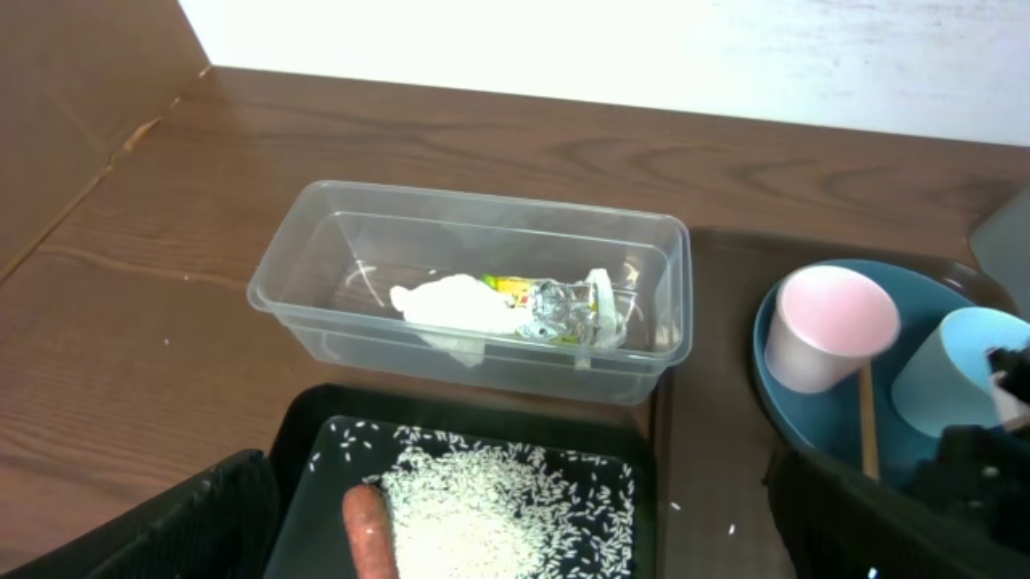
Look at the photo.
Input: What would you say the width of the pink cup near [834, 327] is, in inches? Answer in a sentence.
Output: The pink cup near [834, 327] is roughly 3.7in across.
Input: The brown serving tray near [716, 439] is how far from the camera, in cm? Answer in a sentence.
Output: The z-distance from the camera to the brown serving tray near [716, 439] is 40.1cm.
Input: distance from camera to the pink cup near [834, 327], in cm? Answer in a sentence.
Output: The depth of the pink cup near [834, 327] is 36.7cm.
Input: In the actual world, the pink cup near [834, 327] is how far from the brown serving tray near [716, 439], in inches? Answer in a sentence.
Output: Measured in 3D, the distance from the pink cup near [834, 327] to the brown serving tray near [716, 439] is 4.7in.
